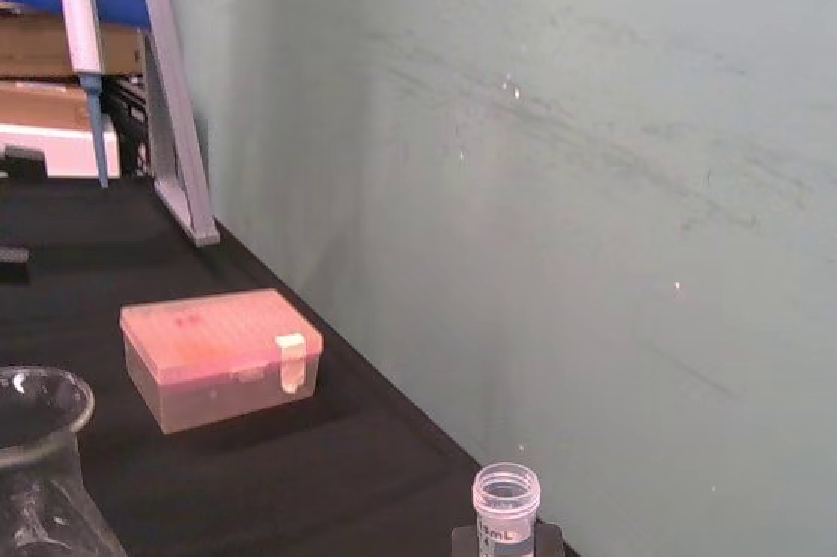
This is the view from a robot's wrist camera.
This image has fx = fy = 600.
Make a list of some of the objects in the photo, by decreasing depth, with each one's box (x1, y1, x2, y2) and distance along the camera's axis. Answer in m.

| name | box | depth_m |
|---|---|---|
| cardboard box | [0, 14, 143, 78] | 1.507 |
| cardboard box | [0, 81, 90, 131] | 1.470 |
| pink plastic box | [120, 289, 324, 434] | 0.387 |

